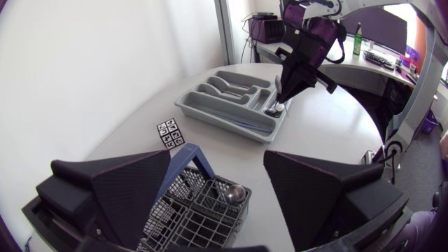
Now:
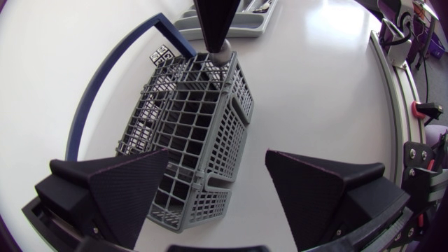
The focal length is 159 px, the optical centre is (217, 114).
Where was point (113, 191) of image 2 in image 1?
on the gripper
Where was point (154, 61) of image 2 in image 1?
[161, 136]
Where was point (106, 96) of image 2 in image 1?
[100, 136]
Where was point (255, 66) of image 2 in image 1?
[256, 176]
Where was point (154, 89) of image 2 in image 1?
[167, 194]
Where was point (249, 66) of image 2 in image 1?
[251, 174]
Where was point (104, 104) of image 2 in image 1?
[97, 143]
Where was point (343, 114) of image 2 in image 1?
hidden
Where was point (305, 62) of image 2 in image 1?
hidden
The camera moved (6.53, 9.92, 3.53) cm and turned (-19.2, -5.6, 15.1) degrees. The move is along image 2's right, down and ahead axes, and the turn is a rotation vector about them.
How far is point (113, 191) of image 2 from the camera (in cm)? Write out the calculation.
Match in image 1: it moves with the camera, so can't triangulate
Depth ≈ 4.5 cm
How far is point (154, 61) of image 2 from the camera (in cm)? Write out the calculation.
Match in image 1: (161, 136)
Lens distortion: too large to triangulate
Depth ≈ 40.5 cm
